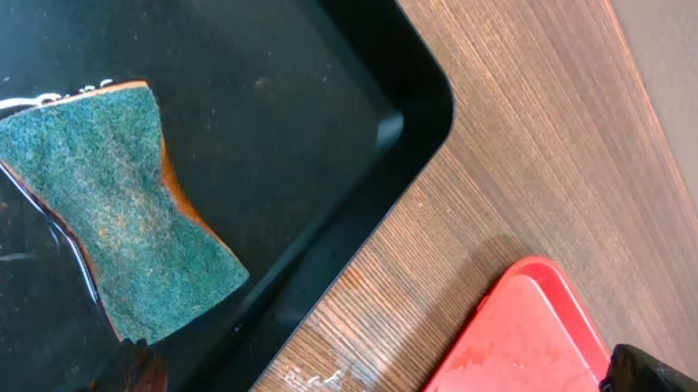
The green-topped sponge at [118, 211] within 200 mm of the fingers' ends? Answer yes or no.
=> Yes
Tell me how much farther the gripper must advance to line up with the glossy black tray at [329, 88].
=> 166 mm more.
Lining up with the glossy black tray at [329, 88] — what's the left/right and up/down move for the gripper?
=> About 28 mm to the left and 28 mm up.
